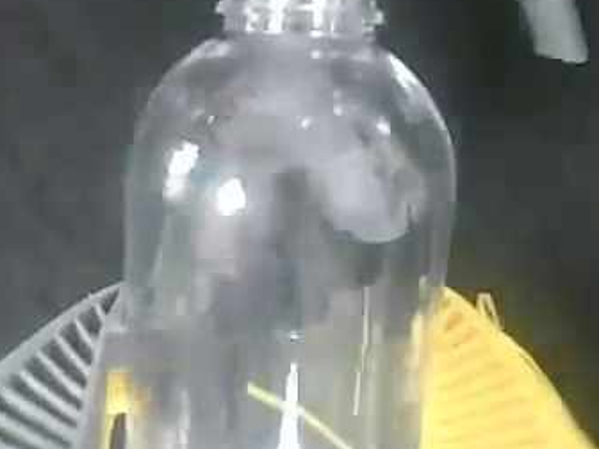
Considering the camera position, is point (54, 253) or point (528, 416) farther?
point (54, 253)

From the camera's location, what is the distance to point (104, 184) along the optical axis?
0.171 m

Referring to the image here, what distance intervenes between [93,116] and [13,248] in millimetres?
37

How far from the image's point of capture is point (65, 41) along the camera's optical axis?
0.161 meters

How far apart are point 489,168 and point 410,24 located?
3.3cm

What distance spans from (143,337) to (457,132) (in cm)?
7.9

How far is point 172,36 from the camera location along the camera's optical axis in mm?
159

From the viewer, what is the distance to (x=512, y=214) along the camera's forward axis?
0.548 ft

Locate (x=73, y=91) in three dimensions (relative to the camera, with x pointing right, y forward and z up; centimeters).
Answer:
(-4.7, 16.5, 2.7)

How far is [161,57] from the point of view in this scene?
0.528 feet

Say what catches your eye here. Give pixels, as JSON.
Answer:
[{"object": "bare bottle", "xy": [287, 129]}]

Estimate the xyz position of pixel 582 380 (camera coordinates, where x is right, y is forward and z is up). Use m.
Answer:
(0.062, 0.180, -0.034)

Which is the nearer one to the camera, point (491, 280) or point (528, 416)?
point (528, 416)

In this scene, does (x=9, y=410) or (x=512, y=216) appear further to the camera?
(x=512, y=216)

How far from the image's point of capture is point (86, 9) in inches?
6.26

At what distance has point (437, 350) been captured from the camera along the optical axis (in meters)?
0.120

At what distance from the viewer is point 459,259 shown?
17.2 cm

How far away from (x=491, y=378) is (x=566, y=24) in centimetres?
7.7
